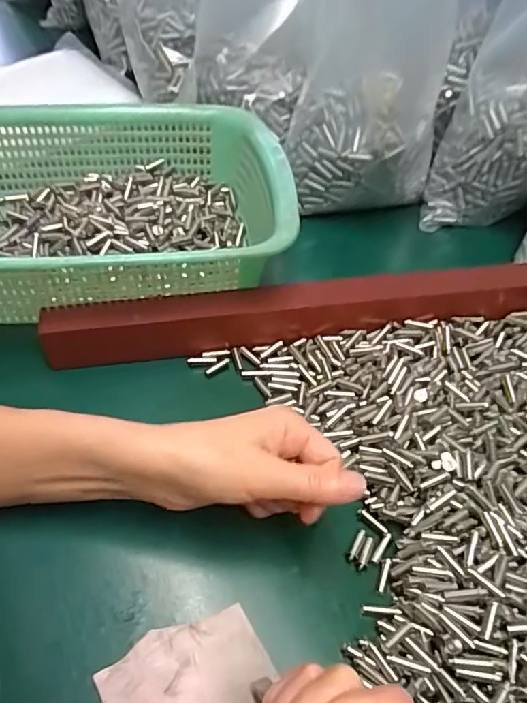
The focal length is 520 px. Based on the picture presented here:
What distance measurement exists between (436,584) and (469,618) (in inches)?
0.88

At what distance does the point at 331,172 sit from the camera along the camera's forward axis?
490 mm

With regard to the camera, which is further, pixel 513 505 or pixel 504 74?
pixel 504 74

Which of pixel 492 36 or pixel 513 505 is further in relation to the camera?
pixel 492 36

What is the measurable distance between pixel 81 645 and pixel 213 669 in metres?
0.071

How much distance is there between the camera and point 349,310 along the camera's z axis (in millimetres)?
402

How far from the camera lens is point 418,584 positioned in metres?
0.267

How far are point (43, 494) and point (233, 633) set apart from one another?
13.1 centimetres

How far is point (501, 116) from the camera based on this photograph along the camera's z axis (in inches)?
18.87

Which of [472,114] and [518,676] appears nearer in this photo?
[518,676]

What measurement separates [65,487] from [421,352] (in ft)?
0.878

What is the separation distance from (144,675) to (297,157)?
0.435 meters

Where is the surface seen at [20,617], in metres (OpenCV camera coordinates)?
(-0.132, 0.145, 0.250)

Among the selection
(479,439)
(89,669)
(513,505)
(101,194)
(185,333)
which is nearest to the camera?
(89,669)

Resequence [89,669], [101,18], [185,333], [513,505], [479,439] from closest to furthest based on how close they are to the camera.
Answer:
[89,669] < [513,505] < [479,439] < [185,333] < [101,18]

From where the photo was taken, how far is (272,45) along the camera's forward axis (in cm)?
56.4

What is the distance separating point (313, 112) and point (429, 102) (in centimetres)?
9.4

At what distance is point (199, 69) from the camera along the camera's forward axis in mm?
531

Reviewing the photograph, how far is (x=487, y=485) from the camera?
12.03 inches

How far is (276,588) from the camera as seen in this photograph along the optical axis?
0.962ft

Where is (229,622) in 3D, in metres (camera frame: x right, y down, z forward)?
(-0.019, 0.148, 0.257)

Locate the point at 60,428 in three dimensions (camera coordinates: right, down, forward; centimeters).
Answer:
(-11.0, 4.4, 26.7)

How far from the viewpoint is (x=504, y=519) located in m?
0.294
